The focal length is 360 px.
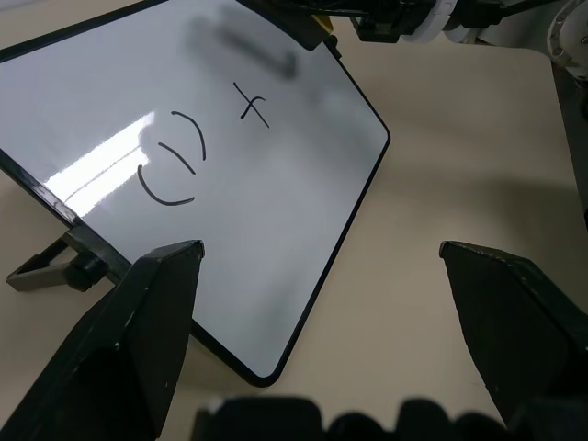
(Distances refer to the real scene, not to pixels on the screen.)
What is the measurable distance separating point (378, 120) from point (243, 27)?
153 millimetres

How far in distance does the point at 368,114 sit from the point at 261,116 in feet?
0.436

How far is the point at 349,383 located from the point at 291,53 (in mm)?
242

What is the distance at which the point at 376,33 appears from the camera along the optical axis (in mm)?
238

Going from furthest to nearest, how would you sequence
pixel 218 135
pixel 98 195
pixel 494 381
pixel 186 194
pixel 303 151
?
1. pixel 303 151
2. pixel 218 135
3. pixel 186 194
4. pixel 98 195
5. pixel 494 381

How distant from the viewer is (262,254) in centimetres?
21.4

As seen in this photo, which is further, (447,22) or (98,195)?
(447,22)

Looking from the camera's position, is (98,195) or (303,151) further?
(303,151)

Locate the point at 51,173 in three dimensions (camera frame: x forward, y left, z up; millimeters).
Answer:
(152, 103, 21)

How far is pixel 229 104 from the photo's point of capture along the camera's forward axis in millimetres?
230

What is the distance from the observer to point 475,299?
87mm

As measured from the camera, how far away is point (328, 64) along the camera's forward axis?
0.319 meters

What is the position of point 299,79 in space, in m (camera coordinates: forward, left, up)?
(0.287, -0.003, 0.113)

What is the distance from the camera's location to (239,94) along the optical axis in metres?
0.239

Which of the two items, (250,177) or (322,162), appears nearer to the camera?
(250,177)

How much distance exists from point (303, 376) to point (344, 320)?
44mm

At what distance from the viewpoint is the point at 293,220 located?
0.781 feet

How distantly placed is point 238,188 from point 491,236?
0.664ft

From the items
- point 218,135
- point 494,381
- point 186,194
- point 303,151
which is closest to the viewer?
point 494,381

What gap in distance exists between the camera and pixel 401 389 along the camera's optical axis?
20.1 cm

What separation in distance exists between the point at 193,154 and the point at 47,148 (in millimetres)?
69

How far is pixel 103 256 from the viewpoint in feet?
0.504

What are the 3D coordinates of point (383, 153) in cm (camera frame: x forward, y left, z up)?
(33.9, -8.2, 6.4)
